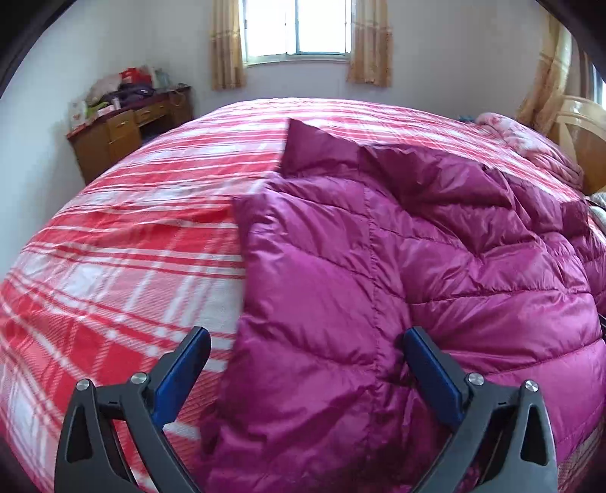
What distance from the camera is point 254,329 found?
0.088m

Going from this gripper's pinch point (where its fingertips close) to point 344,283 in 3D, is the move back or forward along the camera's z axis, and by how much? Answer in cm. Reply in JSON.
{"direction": "back", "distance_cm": 2.3}

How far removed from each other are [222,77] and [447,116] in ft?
6.846

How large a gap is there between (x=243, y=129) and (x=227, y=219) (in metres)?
0.402

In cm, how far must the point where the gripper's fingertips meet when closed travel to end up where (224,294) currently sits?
5.7

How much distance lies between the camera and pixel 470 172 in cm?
15.1

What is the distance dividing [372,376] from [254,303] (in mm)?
58

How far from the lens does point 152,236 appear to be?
194 millimetres

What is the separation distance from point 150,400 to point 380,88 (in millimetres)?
2268

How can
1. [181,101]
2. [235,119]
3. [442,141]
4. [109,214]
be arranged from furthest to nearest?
1. [181,101]
2. [235,119]
3. [442,141]
4. [109,214]

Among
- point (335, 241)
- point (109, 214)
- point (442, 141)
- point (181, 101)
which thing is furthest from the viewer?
point (181, 101)

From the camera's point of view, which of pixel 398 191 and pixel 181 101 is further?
pixel 181 101

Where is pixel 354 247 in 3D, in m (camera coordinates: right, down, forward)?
(0.026, -0.008, 0.121)

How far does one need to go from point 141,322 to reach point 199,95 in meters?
2.534

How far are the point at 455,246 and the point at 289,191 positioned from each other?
11.4 centimetres

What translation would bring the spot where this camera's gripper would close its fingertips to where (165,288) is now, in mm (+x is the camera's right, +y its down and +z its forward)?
(-103, -15, 18)

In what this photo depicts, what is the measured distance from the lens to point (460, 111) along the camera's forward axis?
1.460 m

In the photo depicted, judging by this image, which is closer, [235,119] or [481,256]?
[481,256]

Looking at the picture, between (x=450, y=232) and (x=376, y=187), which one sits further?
(x=376, y=187)

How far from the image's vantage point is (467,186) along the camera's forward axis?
0.480 feet

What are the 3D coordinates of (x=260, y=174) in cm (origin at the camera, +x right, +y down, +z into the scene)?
(-5.9, -11.5, 28.8)

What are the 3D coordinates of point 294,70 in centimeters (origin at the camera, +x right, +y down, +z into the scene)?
(-9.3, -170.1, 156.1)

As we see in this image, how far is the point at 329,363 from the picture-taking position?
8.7 cm

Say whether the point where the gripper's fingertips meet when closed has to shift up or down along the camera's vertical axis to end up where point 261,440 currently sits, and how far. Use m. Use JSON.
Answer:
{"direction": "down", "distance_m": 0.031}

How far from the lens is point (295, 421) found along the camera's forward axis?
0.070 metres

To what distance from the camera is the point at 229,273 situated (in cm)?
16.1

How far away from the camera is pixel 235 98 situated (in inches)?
69.39
